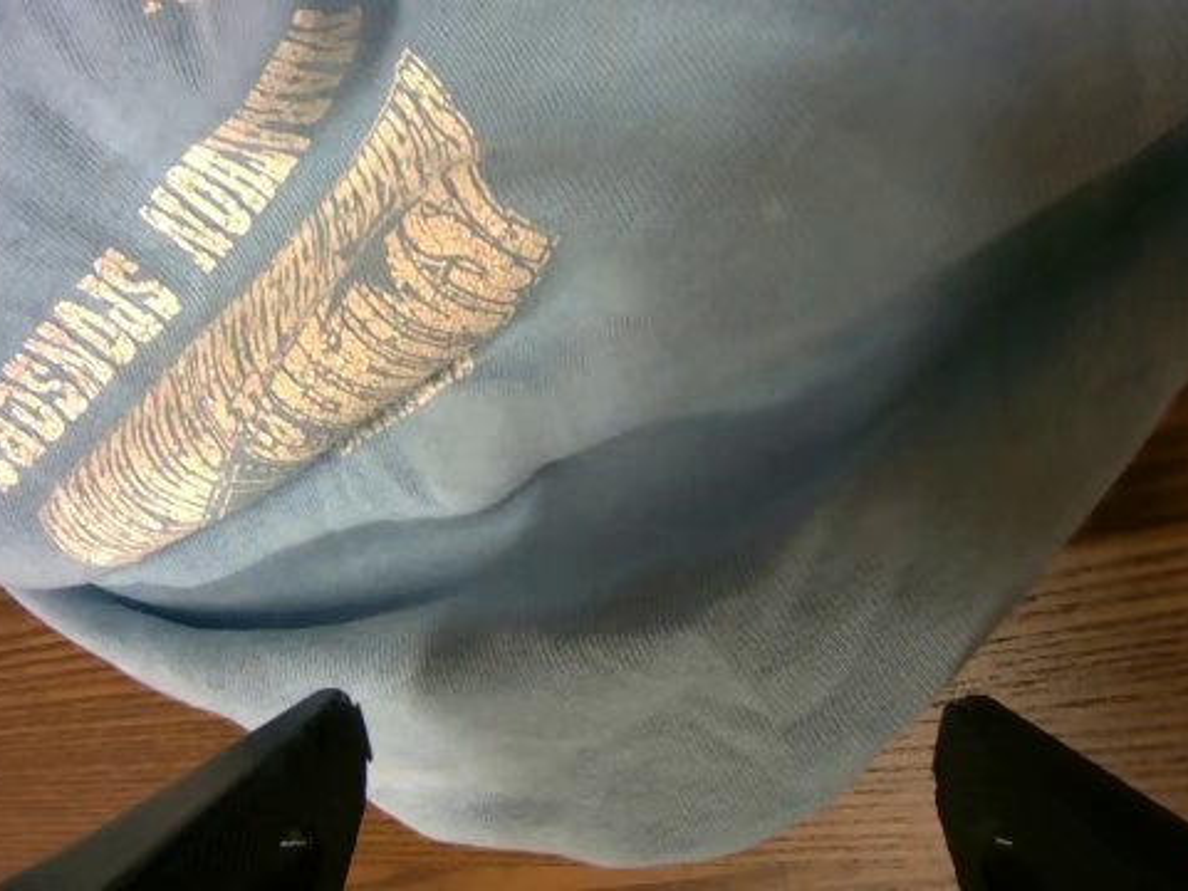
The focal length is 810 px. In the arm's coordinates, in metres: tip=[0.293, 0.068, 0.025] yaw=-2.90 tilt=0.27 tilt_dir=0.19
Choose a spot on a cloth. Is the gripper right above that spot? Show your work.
Cloth: at (538, 367)
Where the gripper would land: (710, 576)
Gap right in the image ≈ -0.020 m
Gap up in the image ≈ 0.038 m
Image right, in the arm's axes = (cos(yaw), sin(yaw)) = (cos(-2.90), sin(-2.90)) = (-0.971, -0.239)
Image up, in the arm's axes = (-sin(yaw), cos(yaw)) = (0.239, -0.971)
Move = gap right * image right + gap up * image up = -0.020 * (-0.971, -0.239) + 0.038 * (0.239, -0.971) = (0.029, -0.032) m
Target = tip + move = (0.293, 0.068) + (0.029, -0.032) = (0.322, 0.036) m
Length of the move = sqrt(0.029^2 + (-0.032)^2) = 0.043 m
Lined up (within 0.02 m)? 0.043 >= 0.02, so no
